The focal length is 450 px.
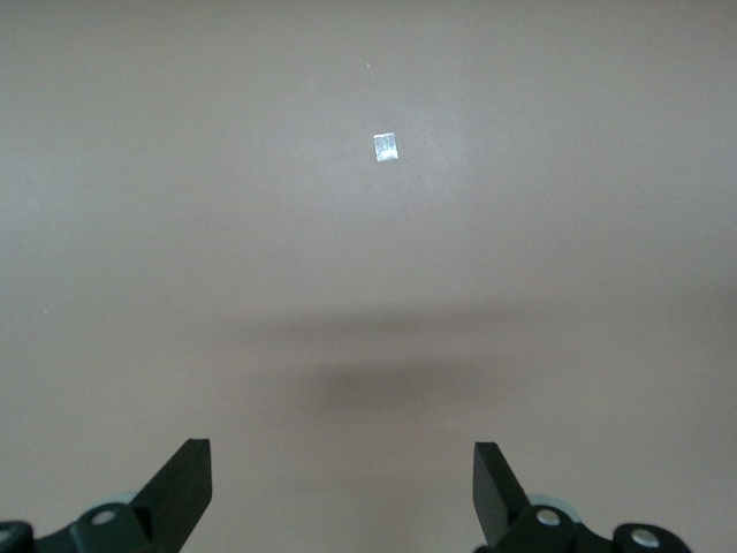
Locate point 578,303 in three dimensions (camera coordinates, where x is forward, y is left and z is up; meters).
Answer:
(0.534, -0.248, -0.027)

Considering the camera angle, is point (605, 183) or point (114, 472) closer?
point (605, 183)

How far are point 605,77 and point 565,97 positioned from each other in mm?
47

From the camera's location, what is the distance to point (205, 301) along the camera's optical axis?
0.556m

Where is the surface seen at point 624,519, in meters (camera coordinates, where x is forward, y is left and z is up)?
(0.566, -0.323, -0.304)

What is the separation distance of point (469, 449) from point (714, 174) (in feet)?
1.426

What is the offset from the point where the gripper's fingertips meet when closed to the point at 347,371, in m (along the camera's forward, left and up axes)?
(0.396, 0.021, -0.051)

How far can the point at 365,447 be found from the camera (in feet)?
1.879

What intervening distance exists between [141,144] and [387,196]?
0.303m

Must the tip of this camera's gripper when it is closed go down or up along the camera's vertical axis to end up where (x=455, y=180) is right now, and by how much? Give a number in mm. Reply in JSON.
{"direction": "up", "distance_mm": 181}

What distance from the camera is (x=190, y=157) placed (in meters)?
0.533

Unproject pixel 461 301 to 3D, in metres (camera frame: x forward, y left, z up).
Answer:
(0.541, -0.108, -0.024)

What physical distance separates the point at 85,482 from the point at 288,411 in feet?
0.987

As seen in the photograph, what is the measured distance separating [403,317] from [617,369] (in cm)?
27.0

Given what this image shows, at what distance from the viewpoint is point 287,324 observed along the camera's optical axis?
555 mm

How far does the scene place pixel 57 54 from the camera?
0.524 meters

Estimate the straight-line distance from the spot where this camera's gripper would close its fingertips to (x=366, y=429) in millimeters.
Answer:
424

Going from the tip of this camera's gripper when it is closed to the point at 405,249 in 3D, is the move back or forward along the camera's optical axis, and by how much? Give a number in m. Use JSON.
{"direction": "forward", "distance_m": 0.371}

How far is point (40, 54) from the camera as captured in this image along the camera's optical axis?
52.5 cm

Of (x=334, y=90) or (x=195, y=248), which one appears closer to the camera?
(x=334, y=90)

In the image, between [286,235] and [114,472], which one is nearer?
[286,235]

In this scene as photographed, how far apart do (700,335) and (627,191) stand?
19.7 centimetres

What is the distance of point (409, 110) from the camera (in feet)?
1.685

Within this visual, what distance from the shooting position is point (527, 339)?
0.543 m

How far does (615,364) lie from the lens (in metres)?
0.542
